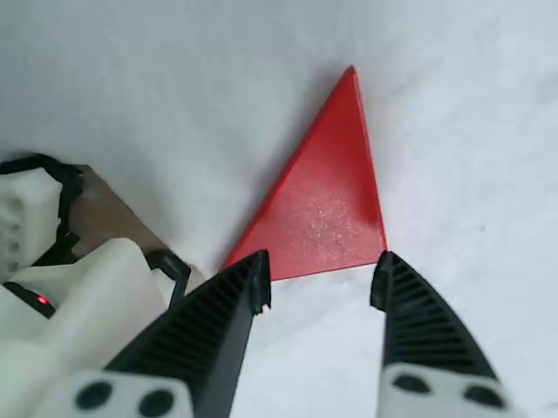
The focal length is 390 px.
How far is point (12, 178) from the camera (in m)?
0.131
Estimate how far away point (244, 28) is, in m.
0.120
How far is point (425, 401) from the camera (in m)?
0.072
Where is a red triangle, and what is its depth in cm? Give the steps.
Pixel: (318, 224)
Endpoints: (287, 166), (382, 225)
Size in the image = √((382 − 287)² + (225 − 166)²) = 112 px
Real size ≈ 4.0 cm
Distance = focal length × real size ÷ size in the image = 390 × 4.0 ÷ 112 = 13.9 cm
